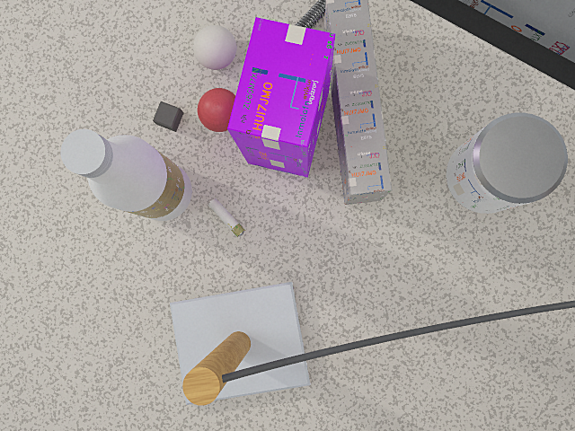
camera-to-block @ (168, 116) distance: 63 centimetres
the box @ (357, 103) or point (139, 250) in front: the box @ (357, 103)
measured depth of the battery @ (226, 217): 63 centimetres
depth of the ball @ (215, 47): 61 centimetres
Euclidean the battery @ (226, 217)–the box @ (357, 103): 17 centimetres
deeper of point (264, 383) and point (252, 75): point (264, 383)
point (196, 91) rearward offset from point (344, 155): 9 centimetres
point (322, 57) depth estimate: 48 centimetres
